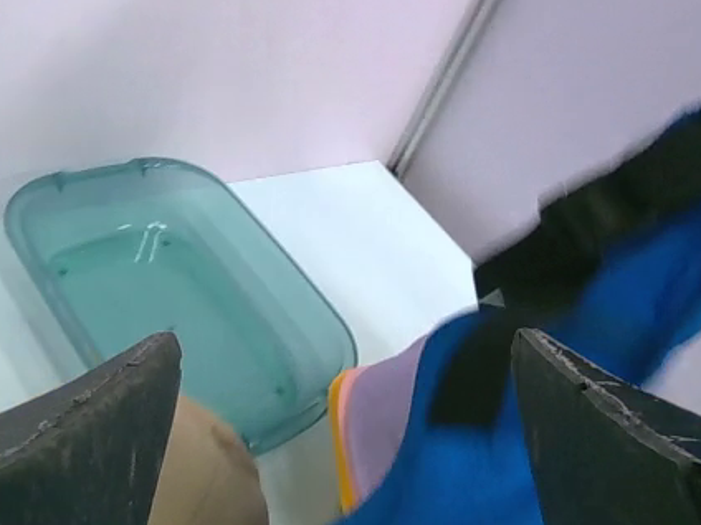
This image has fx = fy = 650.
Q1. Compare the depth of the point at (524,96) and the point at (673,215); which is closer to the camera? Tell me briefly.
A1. Looks like the point at (673,215).

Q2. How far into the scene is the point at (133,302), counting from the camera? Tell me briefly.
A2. It's about 69.9cm away.

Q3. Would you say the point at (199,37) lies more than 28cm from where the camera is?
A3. Yes.

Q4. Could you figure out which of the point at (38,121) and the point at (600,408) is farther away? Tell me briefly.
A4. The point at (38,121), I'd say.

